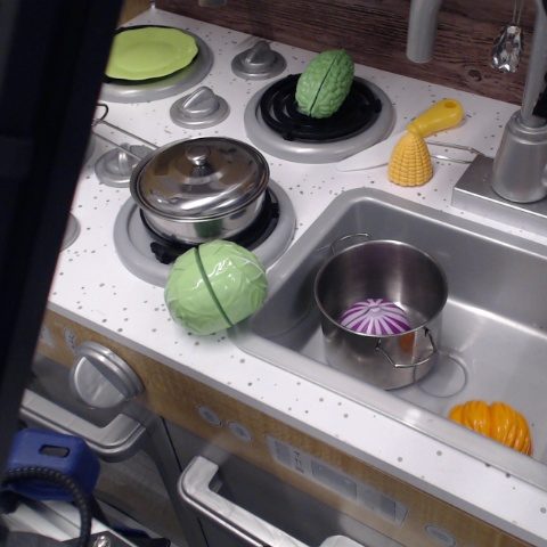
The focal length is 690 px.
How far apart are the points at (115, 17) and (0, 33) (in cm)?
2.1
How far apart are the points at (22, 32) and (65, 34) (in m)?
0.008
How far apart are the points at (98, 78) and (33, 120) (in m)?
0.015
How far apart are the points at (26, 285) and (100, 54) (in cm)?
5.5
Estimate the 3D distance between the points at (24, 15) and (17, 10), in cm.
0.1
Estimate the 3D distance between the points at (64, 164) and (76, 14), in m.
0.031
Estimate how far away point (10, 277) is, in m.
0.151
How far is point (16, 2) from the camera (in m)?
0.123
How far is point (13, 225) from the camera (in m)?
0.145
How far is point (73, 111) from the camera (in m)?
0.141
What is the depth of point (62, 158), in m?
0.145
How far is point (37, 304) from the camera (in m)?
0.160
